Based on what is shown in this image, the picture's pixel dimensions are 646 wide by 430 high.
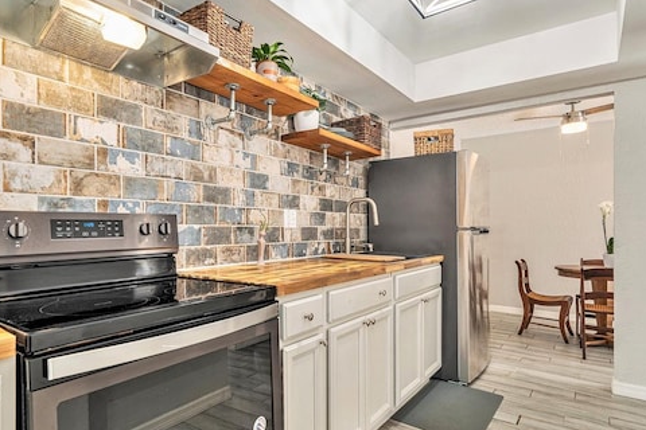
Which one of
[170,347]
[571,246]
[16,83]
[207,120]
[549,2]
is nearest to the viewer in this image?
[170,347]

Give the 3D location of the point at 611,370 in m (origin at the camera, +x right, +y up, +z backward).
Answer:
(2.23, -1.21, -3.34)

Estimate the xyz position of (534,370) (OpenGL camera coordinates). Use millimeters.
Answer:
(1645, -1220, -3306)

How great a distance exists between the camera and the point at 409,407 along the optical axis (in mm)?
2543

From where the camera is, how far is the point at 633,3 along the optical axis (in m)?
1.99

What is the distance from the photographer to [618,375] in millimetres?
2886

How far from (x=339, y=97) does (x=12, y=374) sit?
8.87 ft

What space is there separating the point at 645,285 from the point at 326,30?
8.61 ft

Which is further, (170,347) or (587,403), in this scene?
(587,403)

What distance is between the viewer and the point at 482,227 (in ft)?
10.5

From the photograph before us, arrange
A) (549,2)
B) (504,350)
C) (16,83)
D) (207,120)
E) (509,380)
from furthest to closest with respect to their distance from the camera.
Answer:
(504,350) > (509,380) > (549,2) > (207,120) > (16,83)

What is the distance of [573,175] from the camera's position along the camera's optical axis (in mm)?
5019

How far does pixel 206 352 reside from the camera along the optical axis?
3.67 feet

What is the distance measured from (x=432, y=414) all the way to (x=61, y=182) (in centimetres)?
233

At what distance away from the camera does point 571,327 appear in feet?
15.4

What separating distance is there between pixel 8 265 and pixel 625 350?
3.51 metres

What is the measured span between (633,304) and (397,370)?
1785 millimetres

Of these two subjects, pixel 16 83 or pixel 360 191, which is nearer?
pixel 16 83

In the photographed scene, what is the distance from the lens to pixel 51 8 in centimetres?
115

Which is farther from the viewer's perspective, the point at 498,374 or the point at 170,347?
the point at 498,374

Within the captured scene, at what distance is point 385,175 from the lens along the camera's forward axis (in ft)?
10.8

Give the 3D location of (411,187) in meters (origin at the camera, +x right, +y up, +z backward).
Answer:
(0.66, 0.21, -3.18)

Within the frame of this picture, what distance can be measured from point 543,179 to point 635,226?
2.46 meters
